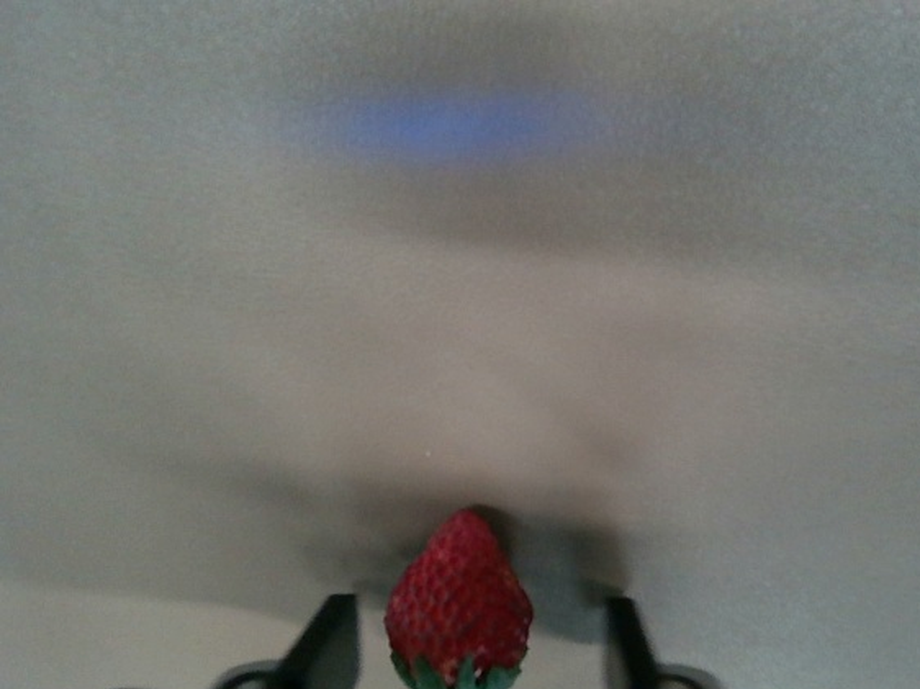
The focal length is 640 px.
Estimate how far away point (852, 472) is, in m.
0.133
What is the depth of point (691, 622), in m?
0.159
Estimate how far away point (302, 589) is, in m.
0.159
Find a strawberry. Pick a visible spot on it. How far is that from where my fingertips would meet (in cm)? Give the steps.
Where the fingertips would meet: at (486, 625), depth ≈ 16.4 cm
Strawberry: at (460, 606), depth ≈ 12.6 cm
Ahead = object depth - fingertip depth = 12.6 - 16.4 = -3.8 cm
Right of the fingertips ≈ -0.3 cm
Down from the fingertips ≈ -1.8 cm
Straight-line distance = sqrt(ahead^2 + right^2 + down^2) = sqrt((-3.8)^2 + (-0.3)^2 + (-1.8)^2) = 4.2 cm
